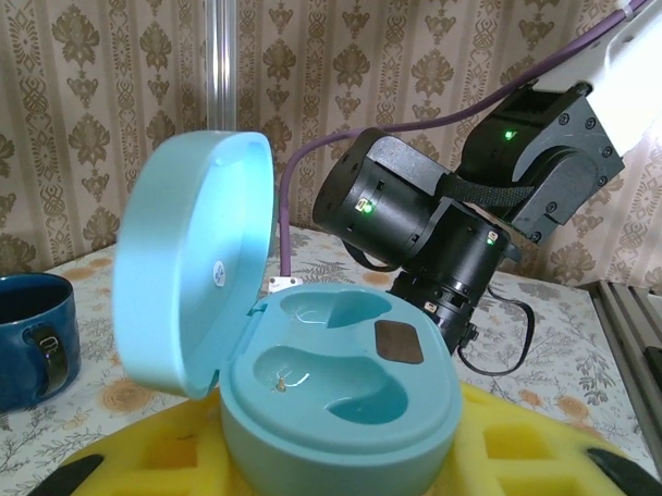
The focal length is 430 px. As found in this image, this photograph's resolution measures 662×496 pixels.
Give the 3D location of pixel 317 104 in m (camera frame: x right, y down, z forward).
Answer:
(-0.025, -0.263, 0.780)

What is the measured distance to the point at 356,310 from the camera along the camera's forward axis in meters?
0.099

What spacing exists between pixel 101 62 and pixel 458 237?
1.918ft

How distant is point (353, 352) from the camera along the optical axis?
0.072 meters

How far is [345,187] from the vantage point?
0.787 ft

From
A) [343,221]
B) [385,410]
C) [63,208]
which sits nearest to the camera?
[385,410]

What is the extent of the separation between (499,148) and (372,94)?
20.72 inches

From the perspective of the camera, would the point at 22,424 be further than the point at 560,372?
No

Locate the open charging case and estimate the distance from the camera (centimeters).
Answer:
(343,392), 7.0 centimeters

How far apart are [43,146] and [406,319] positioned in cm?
61.9

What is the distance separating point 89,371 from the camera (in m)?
0.394

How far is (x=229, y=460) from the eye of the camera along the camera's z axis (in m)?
0.061

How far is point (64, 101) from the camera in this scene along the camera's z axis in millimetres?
563

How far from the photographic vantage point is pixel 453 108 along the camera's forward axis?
27.35 inches

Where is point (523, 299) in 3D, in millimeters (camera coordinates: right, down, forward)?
(276, 74, 603)

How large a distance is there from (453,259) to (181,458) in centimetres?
22.3

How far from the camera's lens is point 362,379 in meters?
0.071

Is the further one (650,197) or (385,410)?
(650,197)
